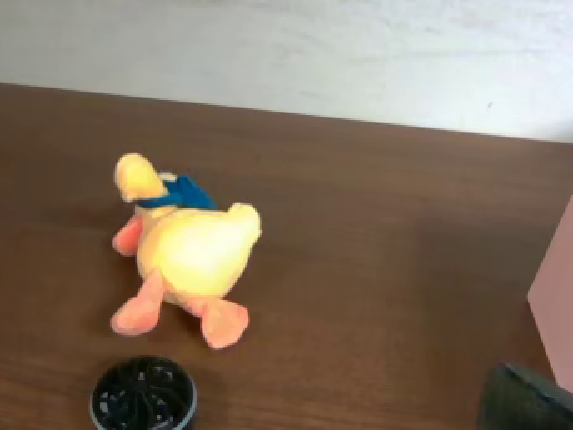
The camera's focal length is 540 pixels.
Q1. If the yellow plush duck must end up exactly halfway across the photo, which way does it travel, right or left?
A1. right

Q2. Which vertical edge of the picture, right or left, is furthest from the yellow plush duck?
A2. right

